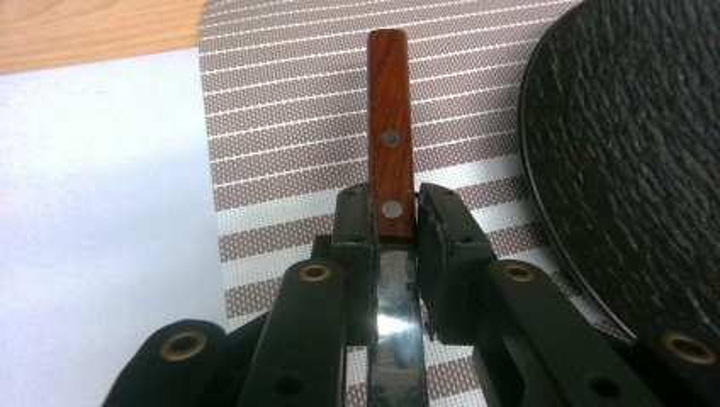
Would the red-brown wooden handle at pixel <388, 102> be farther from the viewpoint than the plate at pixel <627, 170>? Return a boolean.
false
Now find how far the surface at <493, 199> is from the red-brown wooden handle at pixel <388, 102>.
7.5 centimeters
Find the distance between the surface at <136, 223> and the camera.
15.7 centimeters
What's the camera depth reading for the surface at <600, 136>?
16.4 centimeters
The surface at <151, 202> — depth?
16.1 centimeters
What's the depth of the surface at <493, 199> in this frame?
16.5 centimeters
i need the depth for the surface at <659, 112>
17.2 centimeters
